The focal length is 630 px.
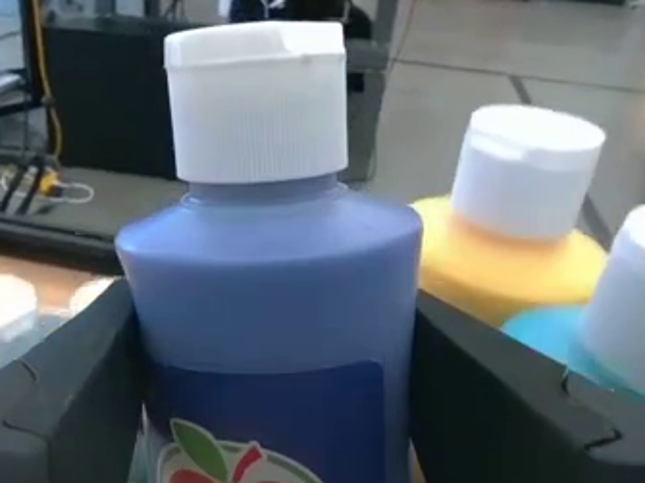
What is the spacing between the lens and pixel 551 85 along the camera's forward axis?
4.214 m

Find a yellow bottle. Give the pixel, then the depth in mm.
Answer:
(509, 226), 139 mm

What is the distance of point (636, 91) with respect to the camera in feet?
13.991

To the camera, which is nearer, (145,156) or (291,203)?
(291,203)

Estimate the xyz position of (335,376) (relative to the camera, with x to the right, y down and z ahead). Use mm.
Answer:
(1, 18, 87)

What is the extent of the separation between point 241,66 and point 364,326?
0.040 m

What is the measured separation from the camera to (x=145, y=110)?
2287 mm

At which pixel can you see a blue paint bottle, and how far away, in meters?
(268, 376), 0.084 meters

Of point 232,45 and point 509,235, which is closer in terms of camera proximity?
point 232,45

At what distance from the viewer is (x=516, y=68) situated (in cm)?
446.1

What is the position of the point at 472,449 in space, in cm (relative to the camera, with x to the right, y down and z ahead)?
(1.8, 2.6, 8.2)

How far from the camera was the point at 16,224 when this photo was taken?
36.9 cm

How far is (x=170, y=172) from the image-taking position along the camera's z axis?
7.861 feet

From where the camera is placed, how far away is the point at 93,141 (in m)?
2.339

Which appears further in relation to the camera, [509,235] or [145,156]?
[145,156]

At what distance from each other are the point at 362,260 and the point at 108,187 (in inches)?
91.83

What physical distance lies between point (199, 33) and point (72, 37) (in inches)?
93.15

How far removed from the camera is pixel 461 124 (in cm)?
338.6

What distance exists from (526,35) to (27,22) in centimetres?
420.0
